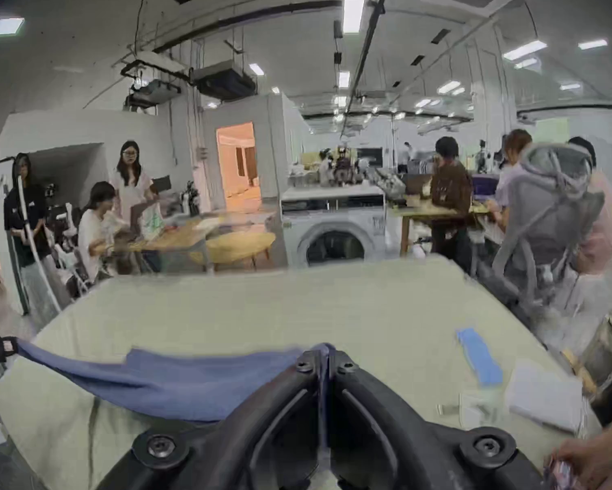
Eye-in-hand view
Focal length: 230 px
the point at column 493, row 147 distance from lens (cm): 411
farther from lens, the point at column 200, row 410 or the point at column 262, row 204: point at column 262, row 204
est. distance the point at column 474, row 191 to the point at column 417, row 289 (cm): 115
